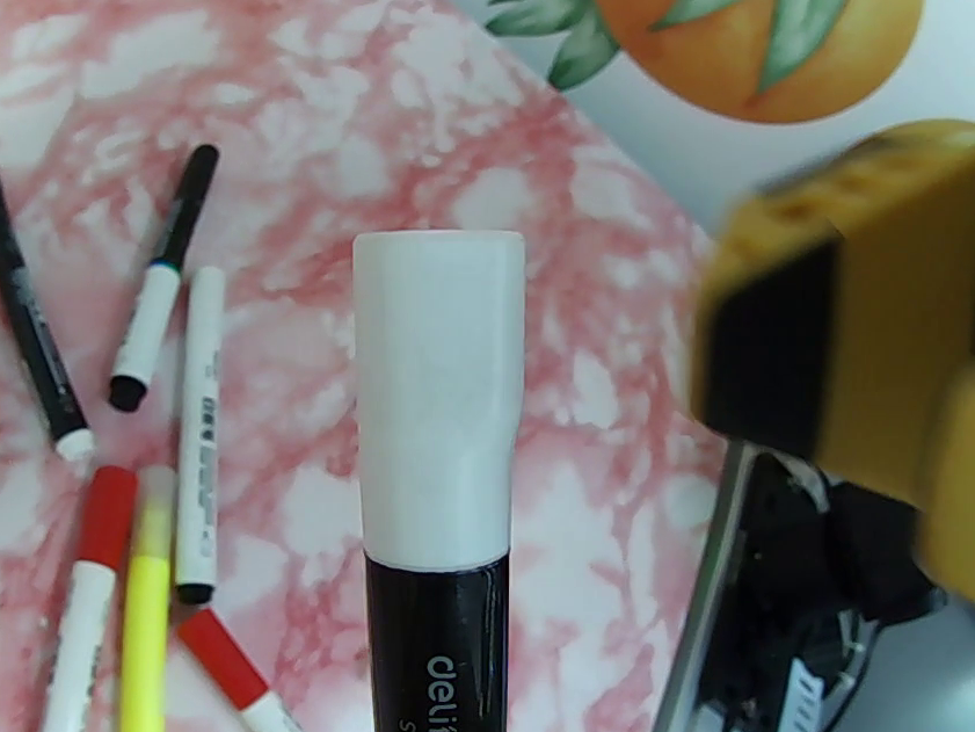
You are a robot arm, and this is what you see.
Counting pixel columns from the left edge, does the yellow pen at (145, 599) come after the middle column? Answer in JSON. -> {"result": "no"}
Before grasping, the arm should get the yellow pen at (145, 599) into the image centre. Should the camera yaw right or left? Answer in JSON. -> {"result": "left"}
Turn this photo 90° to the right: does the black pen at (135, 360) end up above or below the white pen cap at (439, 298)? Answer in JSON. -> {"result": "above"}
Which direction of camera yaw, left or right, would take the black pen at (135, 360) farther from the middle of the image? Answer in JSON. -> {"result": "right"}
